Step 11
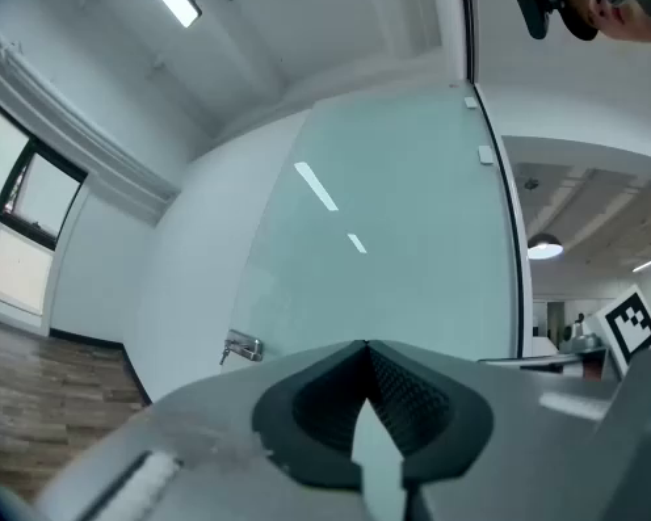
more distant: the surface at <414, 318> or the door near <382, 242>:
the door near <382, 242>
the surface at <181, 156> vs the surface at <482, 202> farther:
the surface at <181, 156>
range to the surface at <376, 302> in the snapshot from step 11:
51 centimetres
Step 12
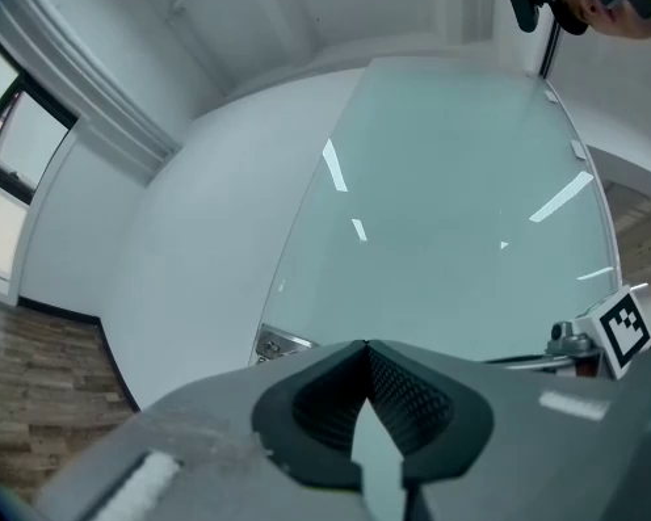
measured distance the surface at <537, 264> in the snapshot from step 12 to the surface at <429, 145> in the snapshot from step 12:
41 centimetres
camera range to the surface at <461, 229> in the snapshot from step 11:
45 centimetres
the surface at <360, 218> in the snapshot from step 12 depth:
47 centimetres
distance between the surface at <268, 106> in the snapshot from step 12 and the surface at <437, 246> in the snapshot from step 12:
124 centimetres
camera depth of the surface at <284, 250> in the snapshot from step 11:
71 centimetres
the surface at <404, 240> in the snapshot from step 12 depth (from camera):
41 centimetres
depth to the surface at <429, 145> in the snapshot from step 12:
45 centimetres
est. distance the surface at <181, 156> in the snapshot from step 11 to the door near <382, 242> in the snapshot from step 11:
275 centimetres
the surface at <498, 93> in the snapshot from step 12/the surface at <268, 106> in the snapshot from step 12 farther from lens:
the surface at <268, 106> in the snapshot from step 12
